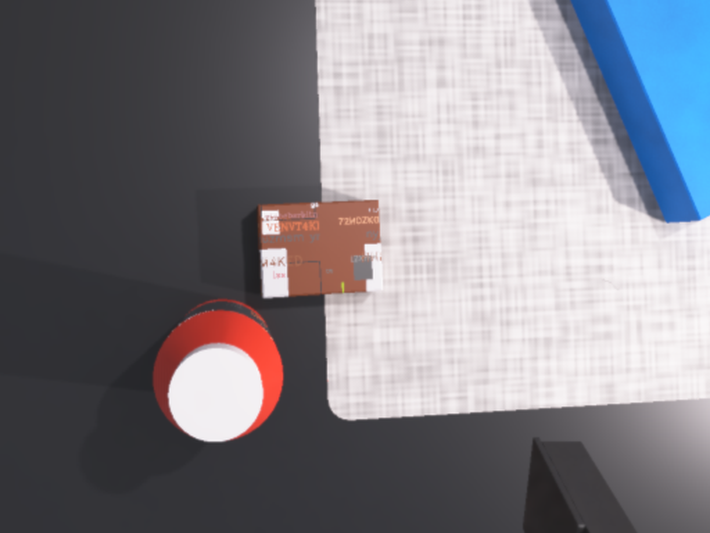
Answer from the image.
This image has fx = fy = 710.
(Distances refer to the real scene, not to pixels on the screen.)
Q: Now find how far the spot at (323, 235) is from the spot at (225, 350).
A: about 10.5 cm
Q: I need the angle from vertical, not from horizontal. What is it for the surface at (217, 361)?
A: about 90 degrees
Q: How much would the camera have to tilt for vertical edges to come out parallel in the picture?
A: about 80 degrees
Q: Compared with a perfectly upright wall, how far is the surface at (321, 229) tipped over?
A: about 90 degrees
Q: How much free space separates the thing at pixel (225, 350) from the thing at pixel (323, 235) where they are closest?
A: about 0.7 cm
